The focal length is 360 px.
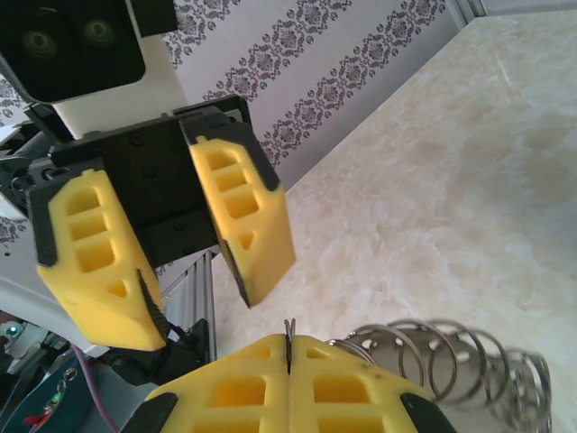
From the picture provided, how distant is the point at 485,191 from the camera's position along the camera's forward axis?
39.2 cm

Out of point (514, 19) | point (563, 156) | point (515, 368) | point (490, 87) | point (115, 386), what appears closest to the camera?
point (515, 368)

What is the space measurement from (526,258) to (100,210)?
0.34 meters

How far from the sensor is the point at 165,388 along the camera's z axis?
0.217 feet

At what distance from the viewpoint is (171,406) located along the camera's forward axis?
60 millimetres

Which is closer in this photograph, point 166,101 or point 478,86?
point 166,101

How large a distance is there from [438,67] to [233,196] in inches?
25.49

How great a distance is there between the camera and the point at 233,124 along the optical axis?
0.471 ft

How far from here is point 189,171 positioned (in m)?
0.16

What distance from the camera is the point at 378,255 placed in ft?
1.45

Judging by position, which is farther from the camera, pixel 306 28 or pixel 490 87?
pixel 306 28

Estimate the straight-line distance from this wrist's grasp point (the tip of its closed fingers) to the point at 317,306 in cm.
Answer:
37.3

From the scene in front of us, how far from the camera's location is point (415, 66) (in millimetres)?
729

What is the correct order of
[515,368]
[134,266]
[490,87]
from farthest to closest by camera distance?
[490,87] > [515,368] > [134,266]

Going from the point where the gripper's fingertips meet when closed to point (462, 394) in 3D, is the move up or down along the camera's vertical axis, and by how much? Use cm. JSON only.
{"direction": "down", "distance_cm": 10.3}

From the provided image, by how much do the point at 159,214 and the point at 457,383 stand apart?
26.9cm

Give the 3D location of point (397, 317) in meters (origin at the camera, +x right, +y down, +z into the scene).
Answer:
(0.112, 0.101, 0.366)

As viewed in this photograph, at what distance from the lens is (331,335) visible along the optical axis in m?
0.41

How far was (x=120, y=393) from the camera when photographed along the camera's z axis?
25.14 inches

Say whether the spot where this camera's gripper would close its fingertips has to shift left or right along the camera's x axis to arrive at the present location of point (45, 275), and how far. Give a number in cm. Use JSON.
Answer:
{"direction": "left", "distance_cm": 7.0}

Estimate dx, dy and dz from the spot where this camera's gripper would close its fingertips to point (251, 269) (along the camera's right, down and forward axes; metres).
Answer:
(-0.011, -0.021, 0.011)

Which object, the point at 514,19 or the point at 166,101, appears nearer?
the point at 166,101

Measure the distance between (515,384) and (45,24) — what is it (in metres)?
0.34

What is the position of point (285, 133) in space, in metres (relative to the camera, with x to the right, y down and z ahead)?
(-0.007, -0.180, 0.731)

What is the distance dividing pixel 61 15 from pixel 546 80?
0.52 m

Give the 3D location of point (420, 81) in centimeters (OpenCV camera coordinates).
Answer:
(24.2, -25.5, 64.7)
